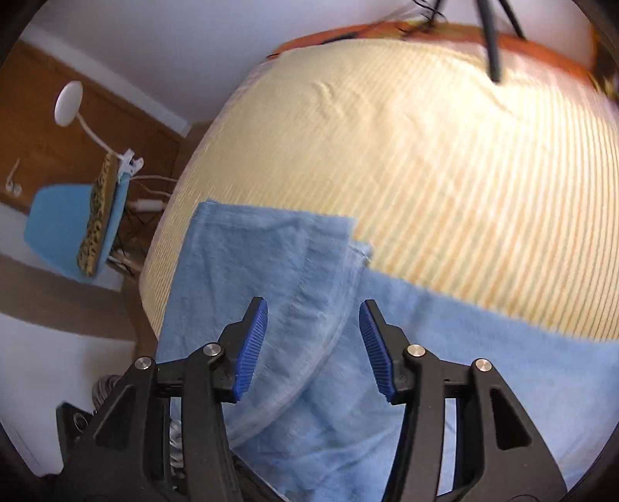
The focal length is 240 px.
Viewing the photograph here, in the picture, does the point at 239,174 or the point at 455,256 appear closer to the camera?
the point at 455,256

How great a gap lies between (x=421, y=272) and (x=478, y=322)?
0.055 m

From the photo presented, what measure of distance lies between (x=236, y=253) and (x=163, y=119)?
1.294 meters

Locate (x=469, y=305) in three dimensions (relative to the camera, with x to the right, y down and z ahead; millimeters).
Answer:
(106, 37, 128)

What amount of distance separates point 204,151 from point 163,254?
0.194 meters

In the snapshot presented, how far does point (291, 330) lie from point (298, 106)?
0.256 meters

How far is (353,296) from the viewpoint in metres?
0.171

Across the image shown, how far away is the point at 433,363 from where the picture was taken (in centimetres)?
6.2

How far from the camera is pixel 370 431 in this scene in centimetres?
13.2

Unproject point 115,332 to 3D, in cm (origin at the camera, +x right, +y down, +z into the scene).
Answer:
(-122.3, 52.9, 105.6)

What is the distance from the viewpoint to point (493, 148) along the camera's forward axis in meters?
0.135

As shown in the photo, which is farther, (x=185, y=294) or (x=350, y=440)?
(x=185, y=294)

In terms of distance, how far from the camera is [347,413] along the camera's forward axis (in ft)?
0.471

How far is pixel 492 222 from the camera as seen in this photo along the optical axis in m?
0.129

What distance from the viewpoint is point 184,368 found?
63mm

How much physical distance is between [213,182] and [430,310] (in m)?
0.306

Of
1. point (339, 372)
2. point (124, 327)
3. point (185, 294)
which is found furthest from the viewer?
point (124, 327)

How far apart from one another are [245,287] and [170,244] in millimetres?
218

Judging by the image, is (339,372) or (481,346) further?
(339,372)

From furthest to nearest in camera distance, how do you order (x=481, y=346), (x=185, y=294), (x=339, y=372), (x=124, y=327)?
(x=124, y=327)
(x=185, y=294)
(x=339, y=372)
(x=481, y=346)

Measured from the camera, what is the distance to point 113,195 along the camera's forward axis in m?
0.505

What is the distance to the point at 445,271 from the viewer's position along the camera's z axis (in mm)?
142

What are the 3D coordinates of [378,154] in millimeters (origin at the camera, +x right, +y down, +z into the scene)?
(60, -83, 187)
